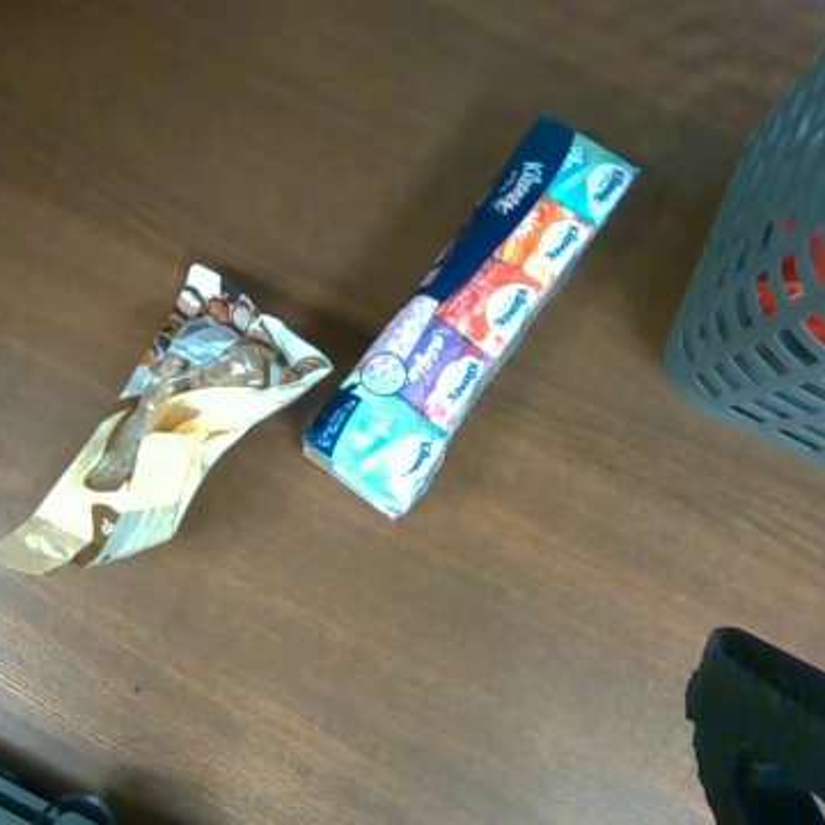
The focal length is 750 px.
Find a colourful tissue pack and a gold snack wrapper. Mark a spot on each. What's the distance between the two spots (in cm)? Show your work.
Colourful tissue pack: at (381, 431), depth ≈ 41.9 cm
Gold snack wrapper: at (223, 370), depth ≈ 43.2 cm
Gap across the image ≈ 9.7 cm
Depth gap = 43.2 - 41.9 = 1.3 cm
Total distance = √(gap across the image² + depth gap²) = √(9.7² + 1.3²) = 9.8 cm
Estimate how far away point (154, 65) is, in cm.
53.4
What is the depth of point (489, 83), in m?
0.54
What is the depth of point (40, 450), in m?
0.47
